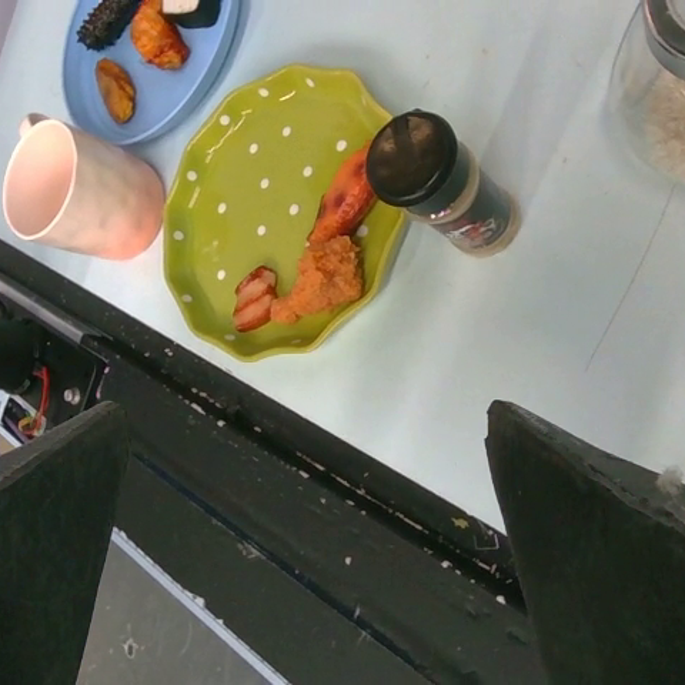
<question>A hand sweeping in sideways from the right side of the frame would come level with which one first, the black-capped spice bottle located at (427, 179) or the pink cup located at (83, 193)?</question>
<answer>the black-capped spice bottle</answer>
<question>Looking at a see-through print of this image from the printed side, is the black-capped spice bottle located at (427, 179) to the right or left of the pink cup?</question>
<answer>right</answer>
